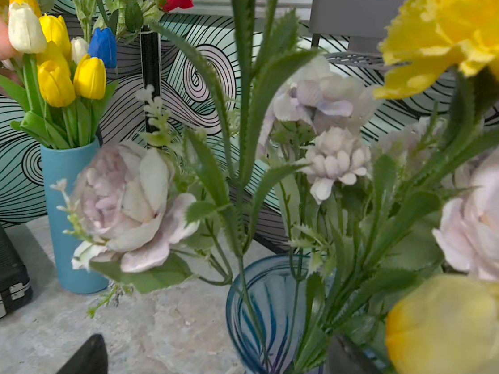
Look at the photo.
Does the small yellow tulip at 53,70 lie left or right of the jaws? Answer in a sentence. Measured against the claw, the small yellow tulip at 53,70 lies left.
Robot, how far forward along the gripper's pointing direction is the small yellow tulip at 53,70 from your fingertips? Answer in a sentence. The approach-axis offset between the TCP and the small yellow tulip at 53,70 is 255 mm.
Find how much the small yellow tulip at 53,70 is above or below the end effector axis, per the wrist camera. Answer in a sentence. In tool coordinates, the vertical delta from the gripper's pointing axis to the small yellow tulip at 53,70 is 45 mm up.
